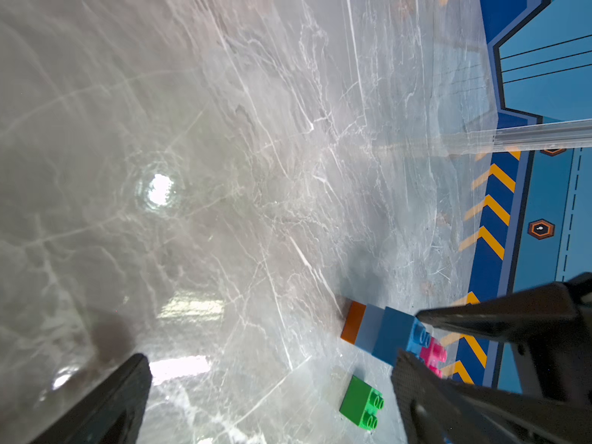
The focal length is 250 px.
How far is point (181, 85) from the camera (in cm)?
10.3
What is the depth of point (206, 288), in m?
0.12
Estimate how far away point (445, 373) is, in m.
0.55
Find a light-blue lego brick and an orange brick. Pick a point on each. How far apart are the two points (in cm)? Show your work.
Light-blue lego brick: pixel (403, 334), depth: about 16.4 cm
Orange brick: pixel (358, 307), depth: about 21.1 cm
Gap in the image plane: about 1.4 cm
Depth gap = 21.1 - 16.4 = 4.7 cm
Distance = sqrt(gap in the image plane^2 + depth gap^2) = sqrt(1.4^2 + 4.7^2) = 4.9 cm
